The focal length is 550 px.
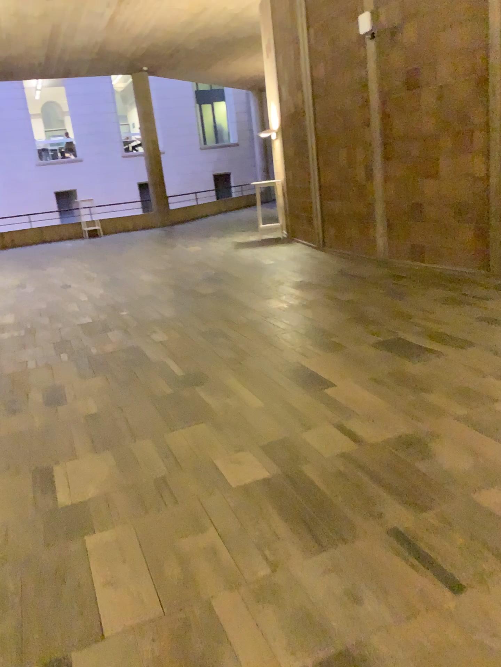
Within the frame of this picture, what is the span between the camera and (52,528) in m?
2.47

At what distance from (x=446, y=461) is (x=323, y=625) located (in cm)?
113

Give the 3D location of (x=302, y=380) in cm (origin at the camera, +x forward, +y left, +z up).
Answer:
(378, -36, -37)

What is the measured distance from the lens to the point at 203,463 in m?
2.85

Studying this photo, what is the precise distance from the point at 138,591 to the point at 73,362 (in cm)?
306

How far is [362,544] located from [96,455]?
160cm

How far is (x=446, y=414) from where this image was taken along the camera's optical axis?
121 inches

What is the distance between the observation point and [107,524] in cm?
246

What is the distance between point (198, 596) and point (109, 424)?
1.70 m

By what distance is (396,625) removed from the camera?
173 centimetres

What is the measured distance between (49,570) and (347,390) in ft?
6.67

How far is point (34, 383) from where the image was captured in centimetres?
436

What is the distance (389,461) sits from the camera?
8.73 feet

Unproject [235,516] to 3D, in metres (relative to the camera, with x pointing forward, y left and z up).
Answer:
(2.38, 0.06, -0.81)

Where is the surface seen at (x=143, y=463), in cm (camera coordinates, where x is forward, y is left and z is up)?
(293, 56, -73)

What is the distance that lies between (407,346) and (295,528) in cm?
234

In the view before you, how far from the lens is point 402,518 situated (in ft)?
7.32

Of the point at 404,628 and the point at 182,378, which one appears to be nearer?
the point at 404,628

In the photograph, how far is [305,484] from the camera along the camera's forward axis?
2.56m
